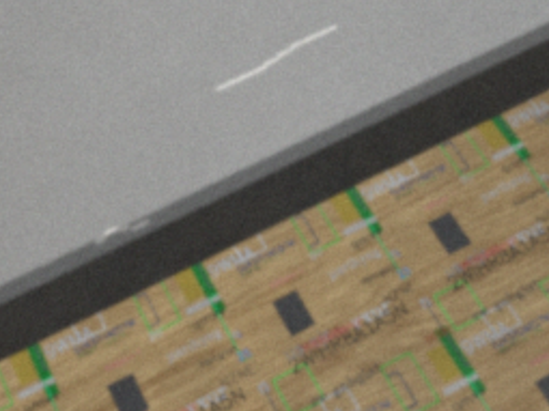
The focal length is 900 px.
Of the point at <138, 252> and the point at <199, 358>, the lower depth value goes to the point at <138, 252>.
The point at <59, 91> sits 149 mm from the camera.
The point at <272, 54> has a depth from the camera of 153 mm.
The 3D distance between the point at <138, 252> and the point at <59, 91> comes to 31 mm.
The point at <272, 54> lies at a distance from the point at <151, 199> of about 33 mm.
